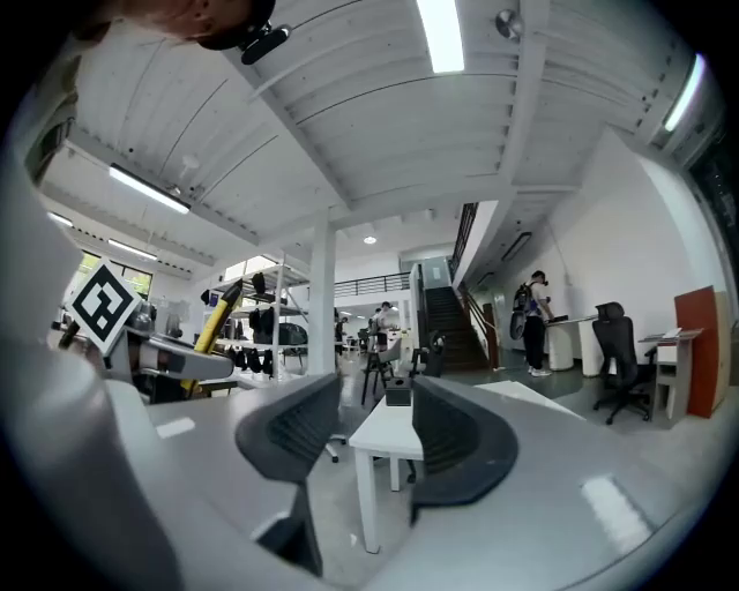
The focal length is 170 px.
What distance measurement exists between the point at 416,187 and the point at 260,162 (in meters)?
1.84

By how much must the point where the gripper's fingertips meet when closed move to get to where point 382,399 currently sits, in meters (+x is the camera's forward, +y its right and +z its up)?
(0.735, 0.045, -0.534)

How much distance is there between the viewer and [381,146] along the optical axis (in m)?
1.44

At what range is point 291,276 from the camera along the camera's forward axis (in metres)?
2.04

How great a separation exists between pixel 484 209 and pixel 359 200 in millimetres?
1898

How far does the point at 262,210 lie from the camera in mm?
2187

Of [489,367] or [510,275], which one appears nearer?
[489,367]

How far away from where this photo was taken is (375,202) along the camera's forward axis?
6.831 ft

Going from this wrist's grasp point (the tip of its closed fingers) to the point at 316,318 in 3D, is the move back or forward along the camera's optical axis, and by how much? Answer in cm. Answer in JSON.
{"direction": "forward", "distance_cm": 181.9}

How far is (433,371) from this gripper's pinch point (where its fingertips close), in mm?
1281

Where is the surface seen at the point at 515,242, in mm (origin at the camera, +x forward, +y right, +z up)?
(2571, 2528, 872)

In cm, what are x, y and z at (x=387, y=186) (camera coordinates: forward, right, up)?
(198.3, 14.7, 132.1)

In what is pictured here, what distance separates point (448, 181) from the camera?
1.82 meters

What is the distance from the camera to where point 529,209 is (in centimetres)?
213.5

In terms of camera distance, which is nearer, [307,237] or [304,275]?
[304,275]

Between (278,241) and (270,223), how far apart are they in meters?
0.34

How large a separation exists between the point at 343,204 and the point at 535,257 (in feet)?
11.96

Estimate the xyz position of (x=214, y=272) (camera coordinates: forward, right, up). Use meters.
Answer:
(3.293, -3.921, 0.441)

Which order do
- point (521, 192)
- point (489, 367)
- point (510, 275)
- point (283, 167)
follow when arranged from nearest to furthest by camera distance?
point (283, 167)
point (521, 192)
point (489, 367)
point (510, 275)

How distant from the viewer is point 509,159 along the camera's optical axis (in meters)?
1.31

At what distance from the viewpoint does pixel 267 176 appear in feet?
5.34

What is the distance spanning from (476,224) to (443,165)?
1.55m

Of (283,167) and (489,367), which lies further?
(489,367)

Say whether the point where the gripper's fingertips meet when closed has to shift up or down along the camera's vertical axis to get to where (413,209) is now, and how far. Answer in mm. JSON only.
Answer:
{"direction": "up", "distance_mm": 1102}

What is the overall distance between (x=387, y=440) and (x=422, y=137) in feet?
7.28

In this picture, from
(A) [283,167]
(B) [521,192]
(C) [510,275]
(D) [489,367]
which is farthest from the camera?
(C) [510,275]

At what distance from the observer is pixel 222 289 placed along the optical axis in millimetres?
2198
